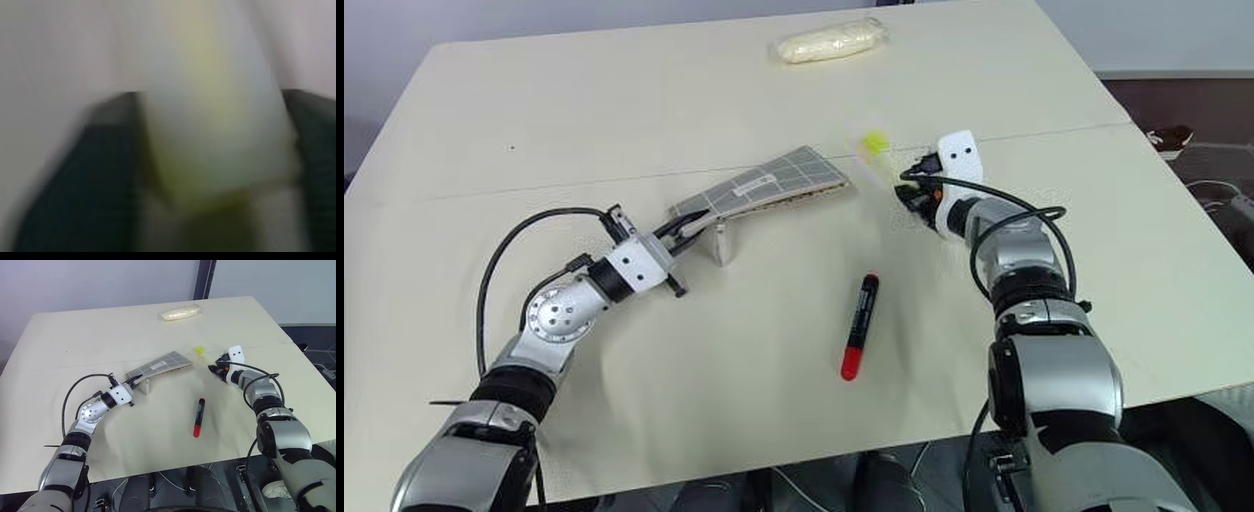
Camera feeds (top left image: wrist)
Input: Need depth of the stubby pale-yellow highlighter seen at 188,49 from the camera. Use metres. Reply in plain English.
Output: Somewhere near 0.091 meters.
Input: If I'm looking through this camera, how far away is the spot at pixel 288,5 (metres)? Reply in plain English.
Output: It's about 0.119 meters away.
Input: Please compare the spot at pixel 295,8 and the spot at pixel 112,148 and say which is nearer to the camera. Reply in plain English.
Output: The spot at pixel 112,148 is closer.
Input: Which is at a greater distance from the camera, the spot at pixel 283,198 or the spot at pixel 120,147? Reply in plain English.
Output: My answer is the spot at pixel 283,198.
Input: How far is the spot at pixel 120,147 to the stubby pale-yellow highlighter seen at 188,49 (metres)? Reply in plain English.
Output: Straight line: 0.027 meters.
